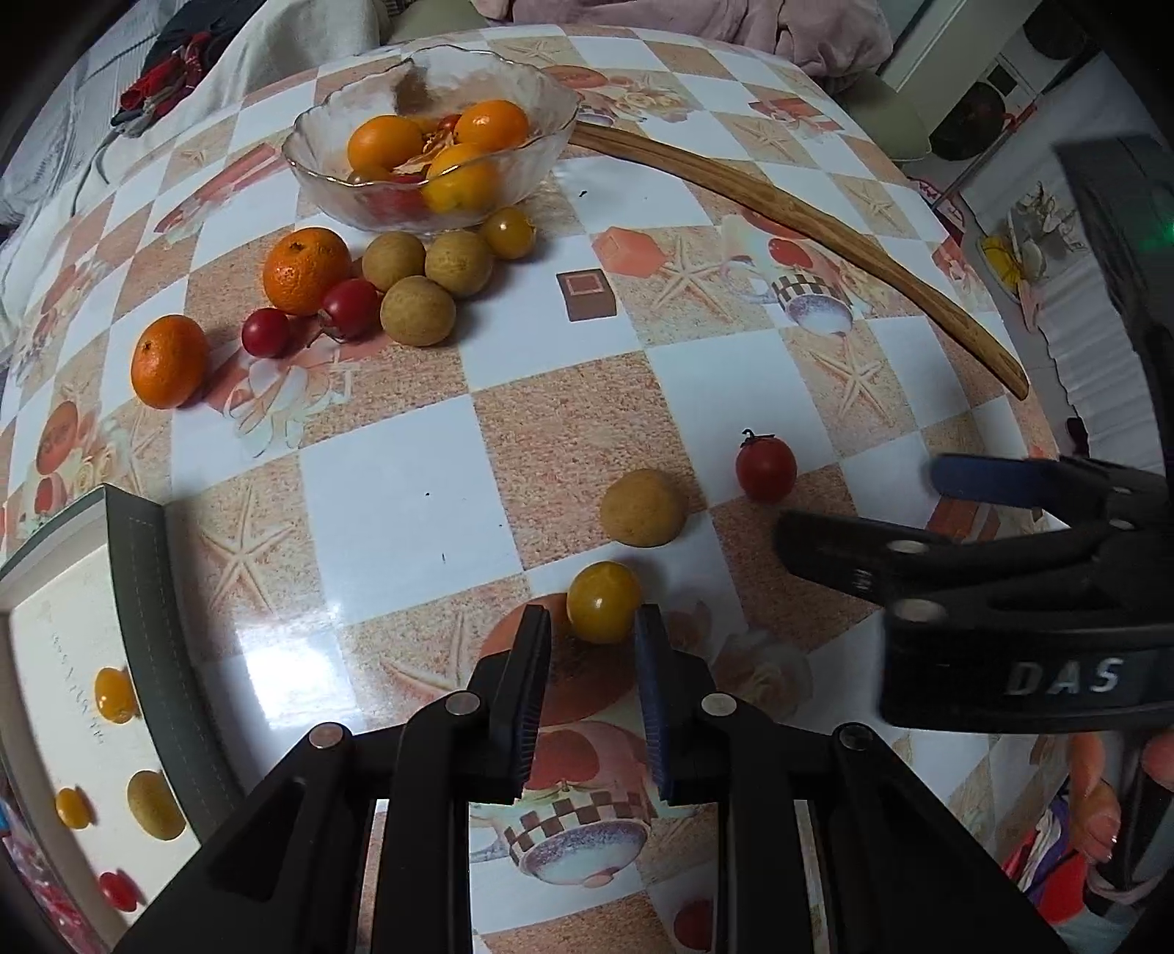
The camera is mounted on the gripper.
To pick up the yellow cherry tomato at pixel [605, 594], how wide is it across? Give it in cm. I'd say 2.1 cm.
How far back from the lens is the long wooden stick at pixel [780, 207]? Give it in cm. It's 18.9 cm away.
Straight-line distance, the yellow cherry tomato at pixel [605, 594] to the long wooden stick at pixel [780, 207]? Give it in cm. My estimate is 21.7 cm.
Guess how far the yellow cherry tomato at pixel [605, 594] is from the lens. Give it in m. About 0.126 m.
